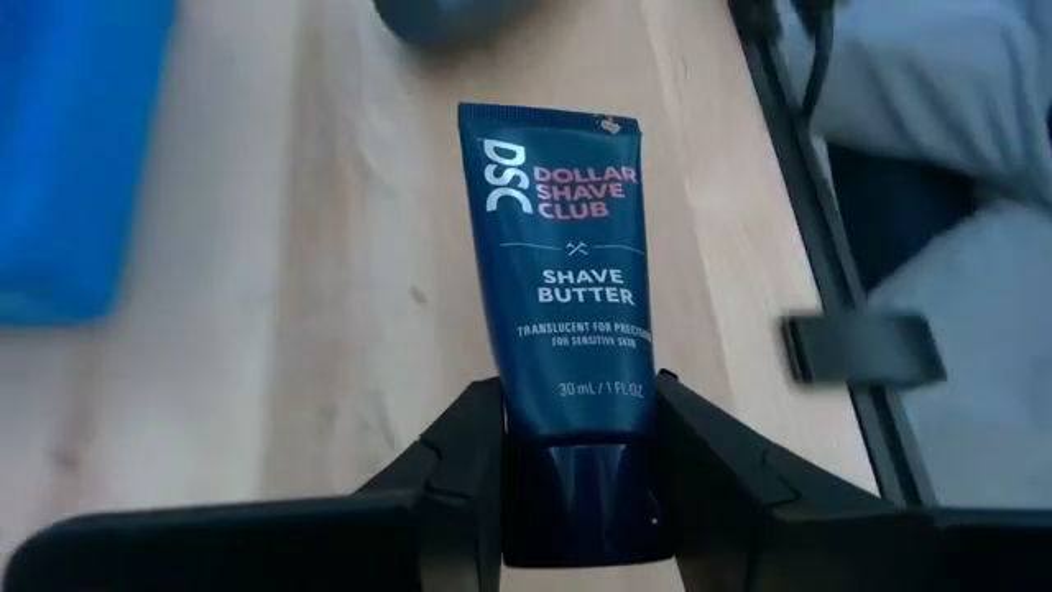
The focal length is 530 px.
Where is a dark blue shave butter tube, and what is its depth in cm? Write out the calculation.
Position in the image: (553, 173)
Edge pixels: (490, 337), (650, 327)
Apparent span = √((650 - 490)² + (337 - 327)²) = 160 px
Real span ≈ 3.0 cm
Depth = focal length × real span / apparent span = 530 × 3.0 / 160 = 9.9 cm
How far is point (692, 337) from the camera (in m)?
0.183
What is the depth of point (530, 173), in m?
0.104
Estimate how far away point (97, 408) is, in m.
0.136
